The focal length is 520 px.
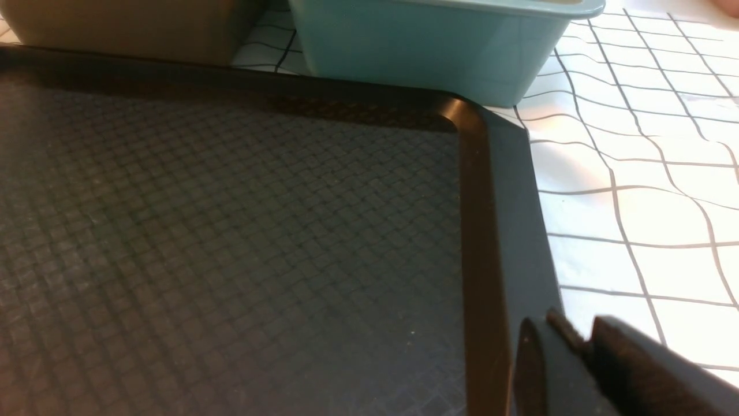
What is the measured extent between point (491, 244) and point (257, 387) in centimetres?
12.6

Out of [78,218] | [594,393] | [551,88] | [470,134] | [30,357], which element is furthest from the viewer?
[551,88]

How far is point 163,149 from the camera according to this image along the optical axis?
0.342 m

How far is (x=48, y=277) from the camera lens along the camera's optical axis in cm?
26.3

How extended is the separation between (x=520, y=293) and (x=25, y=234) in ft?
0.849

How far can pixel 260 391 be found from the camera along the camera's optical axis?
225 mm

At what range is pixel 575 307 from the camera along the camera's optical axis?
0.875 ft

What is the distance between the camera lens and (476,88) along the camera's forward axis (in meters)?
0.397

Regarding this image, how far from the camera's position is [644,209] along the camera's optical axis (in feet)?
1.040

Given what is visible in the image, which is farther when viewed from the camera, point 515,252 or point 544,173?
point 544,173

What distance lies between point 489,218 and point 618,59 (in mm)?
311

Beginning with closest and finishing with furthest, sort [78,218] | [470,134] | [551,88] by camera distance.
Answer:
[78,218], [470,134], [551,88]

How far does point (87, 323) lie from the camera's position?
245 millimetres

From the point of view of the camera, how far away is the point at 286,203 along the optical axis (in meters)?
0.311

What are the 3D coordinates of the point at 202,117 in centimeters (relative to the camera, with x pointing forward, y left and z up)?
(36.9, 12.4, 7.0)

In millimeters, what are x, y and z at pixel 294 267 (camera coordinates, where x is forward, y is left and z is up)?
(276, 45, -26)

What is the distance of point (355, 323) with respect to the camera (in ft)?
0.826

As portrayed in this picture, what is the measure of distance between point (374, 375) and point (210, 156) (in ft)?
0.614

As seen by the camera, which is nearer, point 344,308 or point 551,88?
point 344,308

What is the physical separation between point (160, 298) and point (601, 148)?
298mm

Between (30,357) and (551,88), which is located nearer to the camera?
(30,357)

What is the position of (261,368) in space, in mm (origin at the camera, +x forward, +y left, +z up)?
(232, 52, -67)

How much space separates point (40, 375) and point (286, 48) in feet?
0.993
